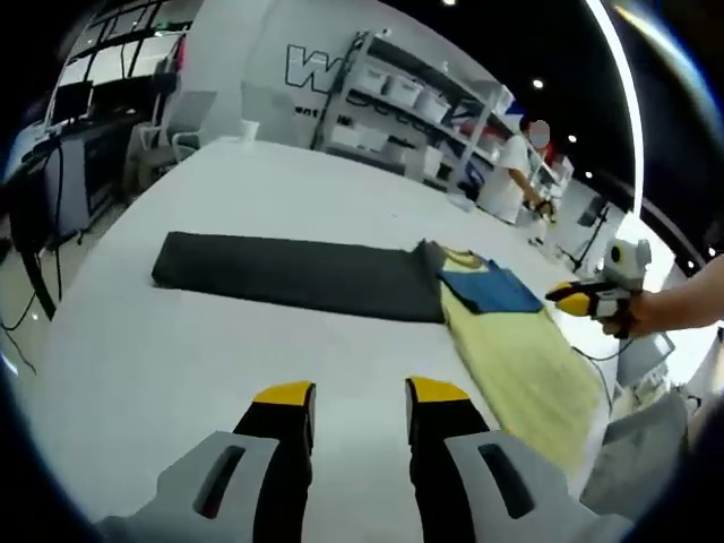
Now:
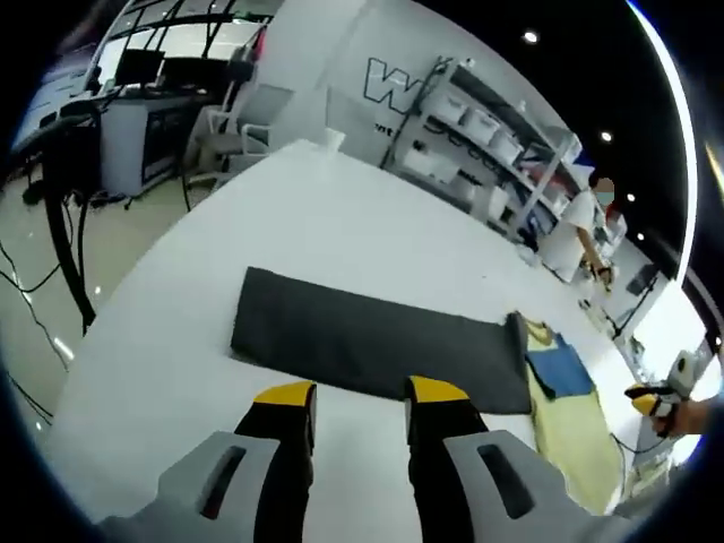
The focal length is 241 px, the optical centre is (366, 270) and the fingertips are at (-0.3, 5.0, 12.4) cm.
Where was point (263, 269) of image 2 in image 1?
[180, 232]
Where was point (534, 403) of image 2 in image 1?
[448, 314]
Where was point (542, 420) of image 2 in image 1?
[463, 331]
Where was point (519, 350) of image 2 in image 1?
[428, 269]
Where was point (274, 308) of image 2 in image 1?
[188, 254]
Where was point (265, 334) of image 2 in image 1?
[182, 269]
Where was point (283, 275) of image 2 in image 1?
[197, 233]
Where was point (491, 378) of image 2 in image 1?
[393, 292]
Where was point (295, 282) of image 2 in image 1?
[208, 236]
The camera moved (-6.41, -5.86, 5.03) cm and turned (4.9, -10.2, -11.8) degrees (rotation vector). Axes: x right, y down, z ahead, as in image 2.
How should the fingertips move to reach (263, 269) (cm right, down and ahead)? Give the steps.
Same point in image 1: (180, 232)
Lens distortion: too large to triangulate
Depth ≈ 19.6 cm
Right of the camera ≈ -9.0 cm
Down from the camera ≈ -0.1 cm
From the fingertips = (right, down, depth) - fingertips = (-9.0, -0.1, 19.6) - (-0.3, 5.0, 12.4) = (-8.7, -5.1, 7.2) cm
Between the fingers? no
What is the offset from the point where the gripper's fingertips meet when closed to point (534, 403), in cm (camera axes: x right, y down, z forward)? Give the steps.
Same point in image 1: (448, 314)
Lens distortion: too large to triangulate
Depth ≈ 19.7 cm
Right of the camera ≈ 19.6 cm
Down from the camera ≈ 15.5 cm
From the fingertips = (right, down, depth) - fingertips = (19.6, 15.5, 19.7) - (-0.3, 5.0, 12.4) = (19.9, 10.5, 7.3) cm
Between the fingers? no
